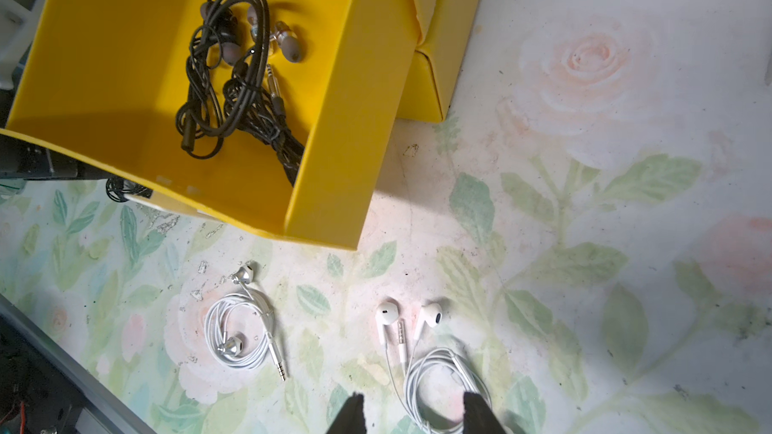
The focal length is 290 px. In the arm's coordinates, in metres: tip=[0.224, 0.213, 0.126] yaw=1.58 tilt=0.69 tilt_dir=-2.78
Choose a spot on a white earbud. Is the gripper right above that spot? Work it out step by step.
White earbud: pixel (387, 316)
Spot straight below the gripper: (451, 350)
Offset right in the image ~ -0.048 m
Offset up in the image ~ 0.020 m
Image right, in the arm's axes = (cos(yaw), sin(yaw)) = (cos(1.58), sin(1.58)) = (-0.009, 1.000)
Image up, in the arm's axes = (-sin(yaw), cos(yaw)) = (-1.000, -0.009)
Move = offset right * image right + offset up * image up = -0.048 * (-0.009, 1.000) + 0.020 * (-1.000, -0.009) = (-0.020, -0.048) m
New position = tip + move = (0.224, 0.213) + (-0.020, -0.048) = (0.204, 0.165) m
Distance to move = sqrt((-0.020)**2 + (-0.048)**2) = 0.052 m
Lined up (within 0.02 m)? 0.052 >= 0.02, so no
